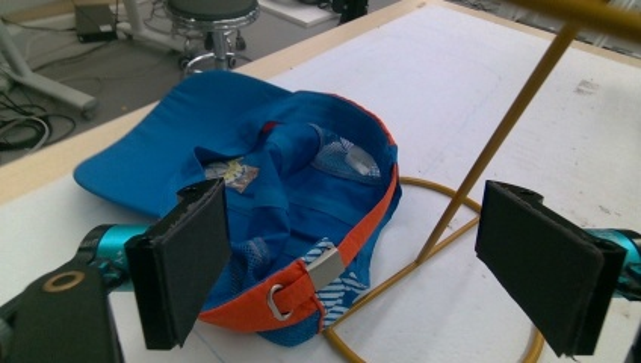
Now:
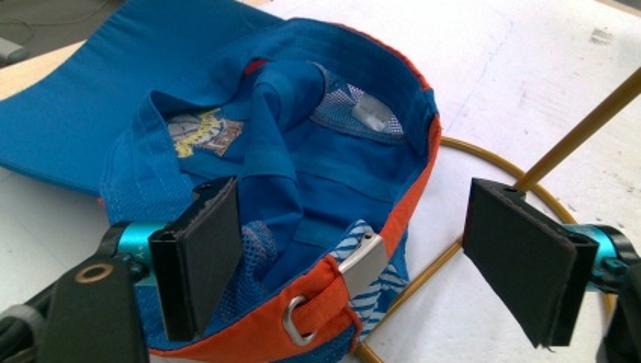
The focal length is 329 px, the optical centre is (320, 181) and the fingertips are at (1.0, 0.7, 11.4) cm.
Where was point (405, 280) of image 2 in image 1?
[365, 285]
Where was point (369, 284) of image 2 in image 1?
[331, 283]
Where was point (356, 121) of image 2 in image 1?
[347, 166]
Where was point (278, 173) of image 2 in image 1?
[275, 205]
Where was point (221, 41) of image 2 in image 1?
[246, 108]
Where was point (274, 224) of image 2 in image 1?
[269, 240]
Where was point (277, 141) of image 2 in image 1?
[275, 183]
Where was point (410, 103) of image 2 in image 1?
[382, 154]
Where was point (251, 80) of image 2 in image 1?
[265, 137]
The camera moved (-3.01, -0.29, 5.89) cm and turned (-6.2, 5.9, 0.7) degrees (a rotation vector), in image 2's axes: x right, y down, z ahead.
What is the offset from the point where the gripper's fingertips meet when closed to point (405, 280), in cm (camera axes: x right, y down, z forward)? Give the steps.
In image 1: (365, 285)
Lens distortion: small
Corrected for the turn = (365, 285) rotated by (6.2, -5.9, -0.7) degrees = (331, 246)
Disparity in x = 331 − 405 = -74 px
Pixels from centre = 331 − 320 = 11 px
Depth = (focal length × move right − pixels from centre × move ahead) ÷ disparity = (329 × (-3.01) − 11 × 5.89) ÷ (-74) = (-990.29 − 64.79) ÷ (-74) = -1055.08 ÷ (-74) = 14.3 cm
Right of the camera = (x − centre x) × depth ÷ focal length = (405 − 320) × 14.3 ÷ 329 = 3.7 cm
Down from the camera = (y − centre y) × depth ÷ focal length = (280 − 181) × 14.3 ÷ 329 = 4.3 cm
Offset = (right, down, depth) − fingertips = (3.7, 4.3, 14.3) − (1.0, 0.7, 11.4) = (2.7, 3.6, 2.9) cm
If I closed now, would that point be between the fingertips? no
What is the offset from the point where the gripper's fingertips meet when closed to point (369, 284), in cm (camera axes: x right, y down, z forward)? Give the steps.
In image 1: (331, 283)
Lens distortion: small
Corrected for the turn = (331, 283) rotated by (6.2, -5.9, -0.7) degrees = (298, 245)
Disparity in x = 298 − 369 = -71 px
Pixels from centre = 298 − 320 = -22 px
Depth = (focal length × move right − pixels from centre × move ahead) ÷ disparity = (329 × (-3.01) − (-22) × 5.89) ÷ (-71) = (-990.29 − (-129.58)) ÷ (-71) = -860.71 ÷ (-71) = 12.1 cm
Right of the camera = (x − centre x) × depth ÷ focal length = (369 − 320) × 12.1 ÷ 329 = 1.8 cm
Down from the camera = (y − centre y) × depth ÷ focal length = (284 − 181) × 12.1 ÷ 329 = 3.8 cm
Offset = (right, down, depth) − fingertips = (1.8, 3.8, 12.1) − (1.0, 0.7, 11.4) = (0.8, 3.1, 0.7) cm
If I closed now, would that point be between the fingertips? no
